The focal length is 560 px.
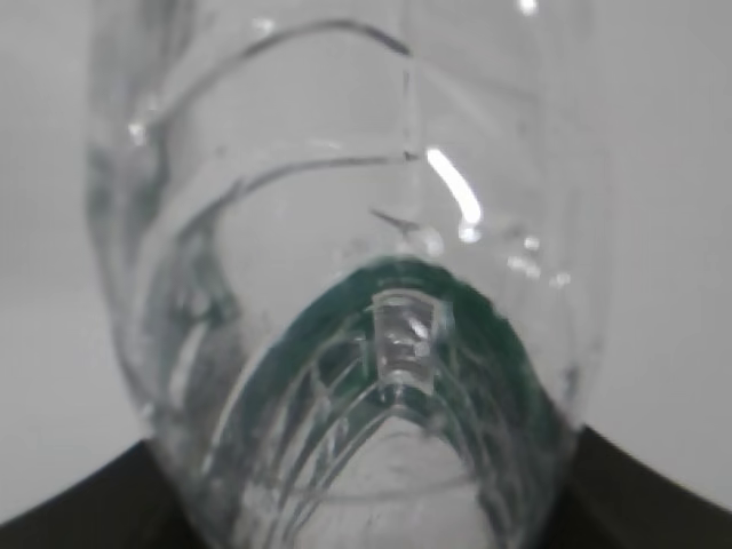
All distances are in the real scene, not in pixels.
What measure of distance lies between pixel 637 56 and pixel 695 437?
8.45 inches

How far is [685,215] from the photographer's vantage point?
0.317 metres

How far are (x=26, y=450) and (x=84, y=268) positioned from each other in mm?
99

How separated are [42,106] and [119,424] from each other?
168 mm

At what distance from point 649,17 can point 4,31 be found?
13.28 inches

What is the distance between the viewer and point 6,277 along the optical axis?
29.0 cm

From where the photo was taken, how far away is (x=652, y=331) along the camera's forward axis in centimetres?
31.6

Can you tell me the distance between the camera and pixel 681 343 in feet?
1.031

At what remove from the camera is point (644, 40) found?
1.056 feet

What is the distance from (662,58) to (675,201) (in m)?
0.082

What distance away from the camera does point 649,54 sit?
0.321 meters

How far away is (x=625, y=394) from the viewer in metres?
0.316

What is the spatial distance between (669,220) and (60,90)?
336 mm

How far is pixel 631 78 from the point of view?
1.059 ft

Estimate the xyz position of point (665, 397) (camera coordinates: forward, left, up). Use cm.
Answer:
(31.4, -16.5, -8.0)

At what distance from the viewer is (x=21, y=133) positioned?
284 mm

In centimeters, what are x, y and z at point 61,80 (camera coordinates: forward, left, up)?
(29.1, 15.8, 8.9)

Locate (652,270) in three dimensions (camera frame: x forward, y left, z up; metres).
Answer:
(0.318, -0.160, -0.009)
